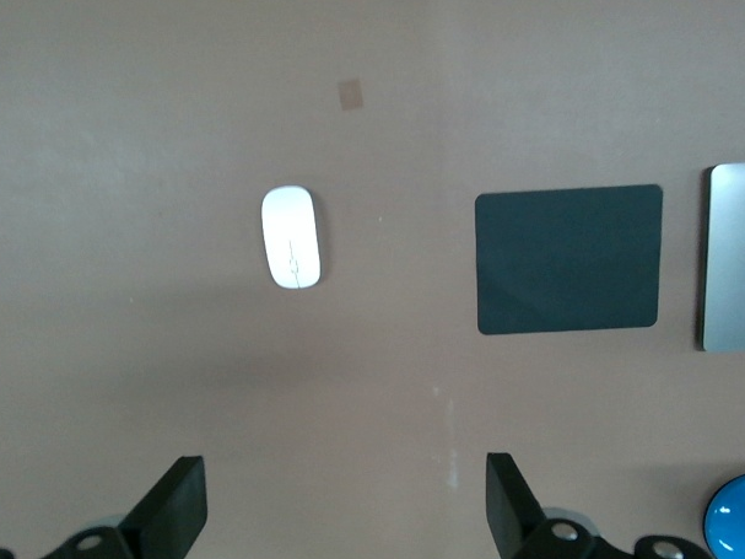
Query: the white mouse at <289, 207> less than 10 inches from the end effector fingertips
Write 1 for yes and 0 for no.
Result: 0
